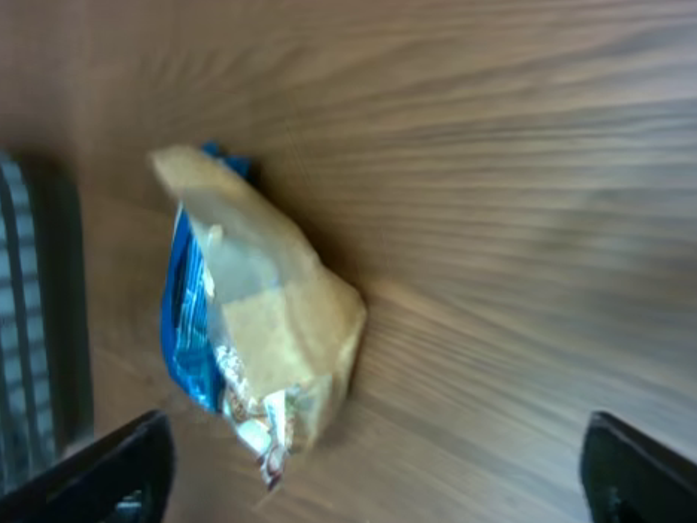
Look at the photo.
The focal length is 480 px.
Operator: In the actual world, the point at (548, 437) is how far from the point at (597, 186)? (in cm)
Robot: Around 11.4 centimeters, point to point.
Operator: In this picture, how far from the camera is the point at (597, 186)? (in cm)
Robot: Close to 18.6 centimeters.
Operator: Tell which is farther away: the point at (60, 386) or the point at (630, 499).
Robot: The point at (60, 386).
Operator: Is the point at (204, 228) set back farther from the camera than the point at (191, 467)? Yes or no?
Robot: No
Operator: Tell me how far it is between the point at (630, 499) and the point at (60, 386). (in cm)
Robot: Approximately 59.0 centimeters.
